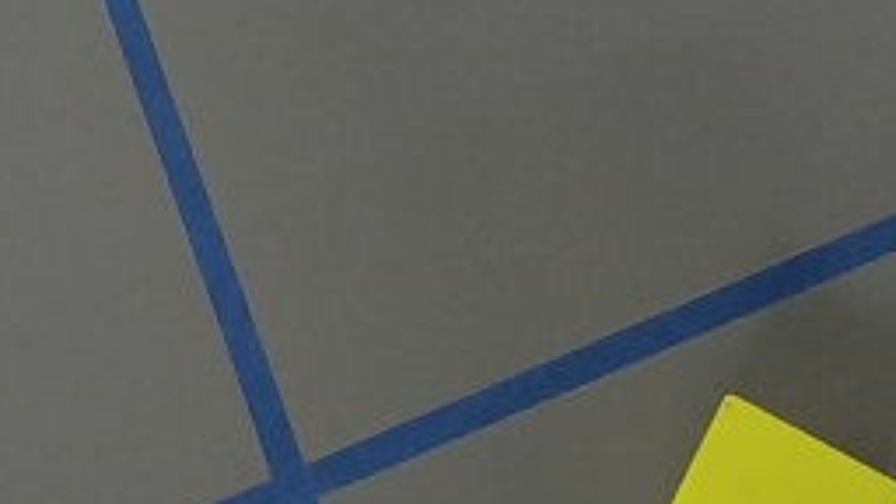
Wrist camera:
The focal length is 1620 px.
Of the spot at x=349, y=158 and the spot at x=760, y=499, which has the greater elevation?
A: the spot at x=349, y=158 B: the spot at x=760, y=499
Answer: B
